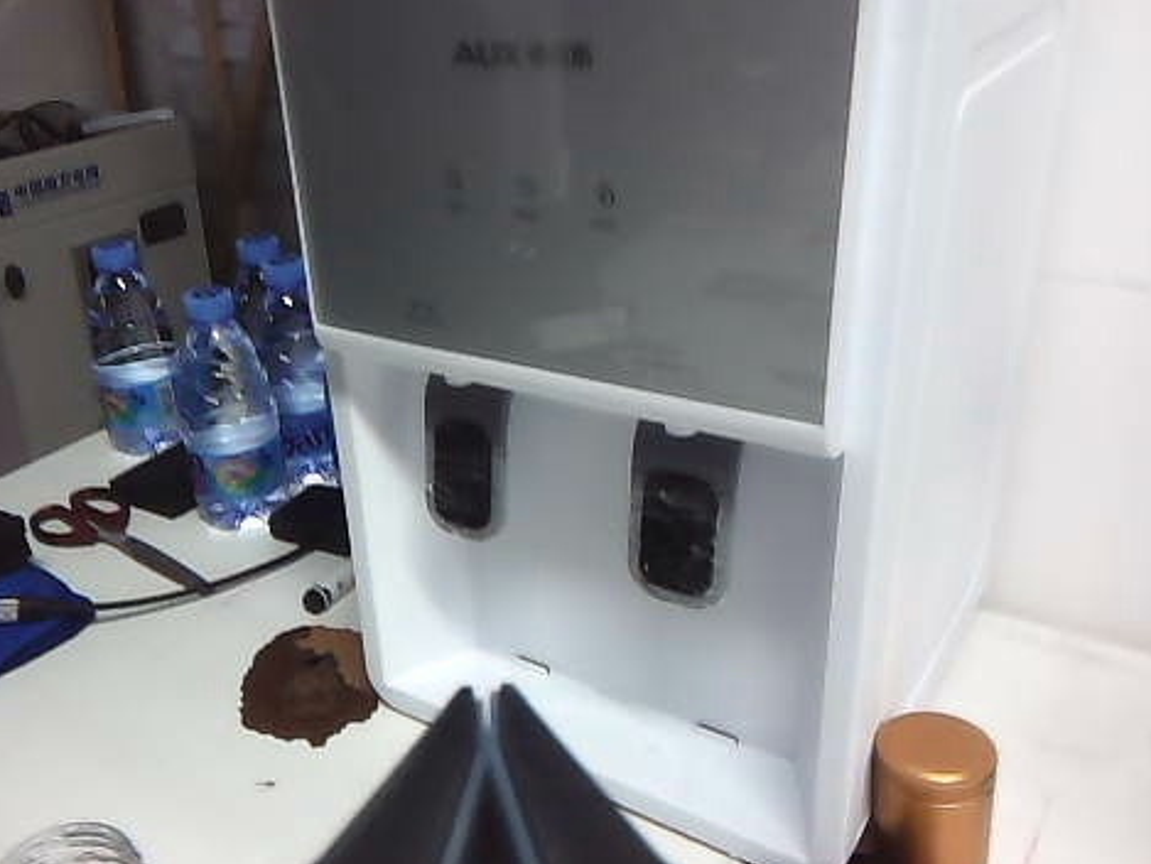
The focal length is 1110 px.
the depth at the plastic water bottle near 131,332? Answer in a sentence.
Looking through the camera, the plastic water bottle near 131,332 is about 33.7 inches away.

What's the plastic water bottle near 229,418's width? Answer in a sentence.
Width-wise, the plastic water bottle near 229,418 comes in at 2.4 inches.

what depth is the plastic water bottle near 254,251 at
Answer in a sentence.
The estimated depth of the plastic water bottle near 254,251 from the camera is 32.6 inches.

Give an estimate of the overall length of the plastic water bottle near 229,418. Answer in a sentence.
The longest visible dimension of the plastic water bottle near 229,418 is 6.3 inches.

